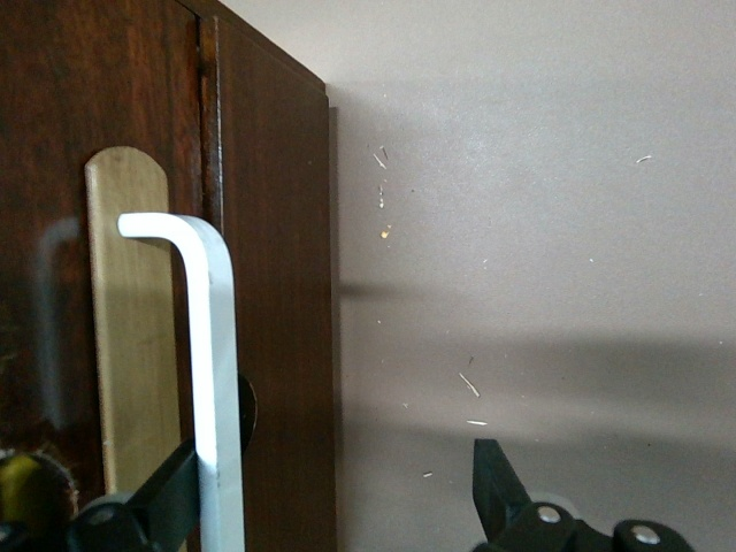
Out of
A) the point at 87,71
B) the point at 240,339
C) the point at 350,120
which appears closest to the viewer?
the point at 87,71

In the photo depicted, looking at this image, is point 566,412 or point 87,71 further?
point 566,412

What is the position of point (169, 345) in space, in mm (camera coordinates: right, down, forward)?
(-69, 22, 151)

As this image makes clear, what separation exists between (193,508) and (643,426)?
0.217 meters

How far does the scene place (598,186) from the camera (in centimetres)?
22.9

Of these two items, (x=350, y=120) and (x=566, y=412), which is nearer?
(x=566, y=412)

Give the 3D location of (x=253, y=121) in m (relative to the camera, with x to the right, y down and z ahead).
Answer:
(-0.052, -0.070, 0.194)

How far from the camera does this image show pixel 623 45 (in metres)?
0.220

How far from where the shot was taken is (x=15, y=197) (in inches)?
4.30

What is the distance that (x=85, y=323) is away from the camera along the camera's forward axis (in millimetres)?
126

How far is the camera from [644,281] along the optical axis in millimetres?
225

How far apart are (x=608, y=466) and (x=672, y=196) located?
0.144 meters

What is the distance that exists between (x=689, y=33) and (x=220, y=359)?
0.834ft

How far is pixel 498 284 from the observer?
25.0cm

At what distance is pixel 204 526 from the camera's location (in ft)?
0.443

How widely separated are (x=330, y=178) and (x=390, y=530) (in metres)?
0.226

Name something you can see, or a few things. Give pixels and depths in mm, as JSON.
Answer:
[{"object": "handle", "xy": [215, 380], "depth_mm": 131}]

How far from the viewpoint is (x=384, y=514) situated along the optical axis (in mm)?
284
